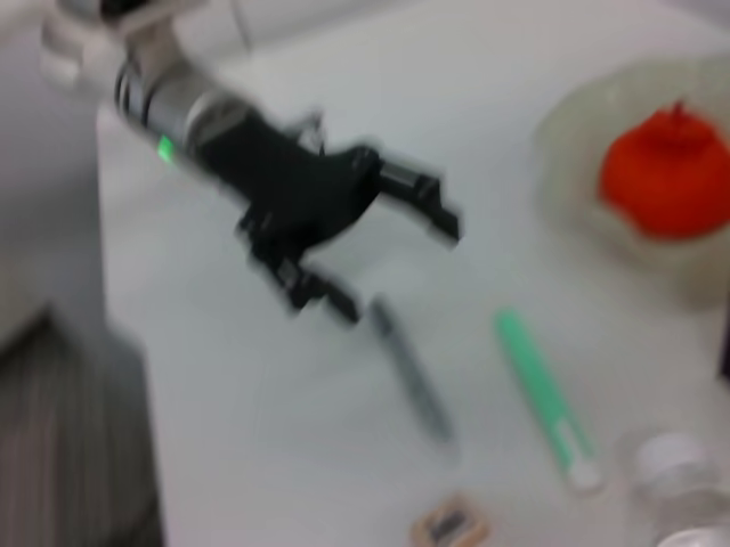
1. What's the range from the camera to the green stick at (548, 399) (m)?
0.386 m.
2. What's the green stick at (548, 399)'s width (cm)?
1.8 cm.
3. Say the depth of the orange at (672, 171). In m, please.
0.435 m.
